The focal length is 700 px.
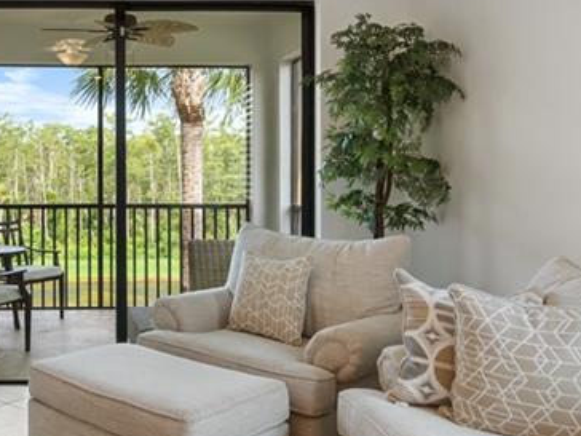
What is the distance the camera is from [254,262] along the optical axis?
12.1 ft

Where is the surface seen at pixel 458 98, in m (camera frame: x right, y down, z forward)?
(0.80, -0.64, 4.07)

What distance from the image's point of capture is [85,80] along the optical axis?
417 cm

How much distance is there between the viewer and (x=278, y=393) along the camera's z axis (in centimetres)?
283

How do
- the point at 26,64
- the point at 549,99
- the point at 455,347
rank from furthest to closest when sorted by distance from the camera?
the point at 26,64, the point at 549,99, the point at 455,347

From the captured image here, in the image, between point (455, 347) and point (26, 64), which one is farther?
point (26, 64)

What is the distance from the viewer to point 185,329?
3525mm

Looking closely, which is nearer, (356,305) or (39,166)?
(356,305)

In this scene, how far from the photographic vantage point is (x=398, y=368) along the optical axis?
276 centimetres

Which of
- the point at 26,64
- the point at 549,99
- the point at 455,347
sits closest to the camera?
the point at 455,347

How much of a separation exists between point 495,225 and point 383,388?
133 cm

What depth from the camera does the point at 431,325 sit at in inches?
106

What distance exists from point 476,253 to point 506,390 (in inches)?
63.7

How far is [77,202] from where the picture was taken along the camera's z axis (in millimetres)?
4234

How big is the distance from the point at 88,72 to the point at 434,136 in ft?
6.67

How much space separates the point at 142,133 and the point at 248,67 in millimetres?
800

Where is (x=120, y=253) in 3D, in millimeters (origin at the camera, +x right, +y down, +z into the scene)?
(-1078, 223, 4314)

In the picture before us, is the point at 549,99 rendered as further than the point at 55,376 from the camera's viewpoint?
Yes

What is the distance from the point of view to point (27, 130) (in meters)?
4.11

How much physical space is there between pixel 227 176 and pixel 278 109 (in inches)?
21.1

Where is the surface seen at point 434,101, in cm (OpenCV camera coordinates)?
(67, -61, 397)

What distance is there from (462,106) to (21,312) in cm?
285

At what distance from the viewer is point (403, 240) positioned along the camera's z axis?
12.0 feet
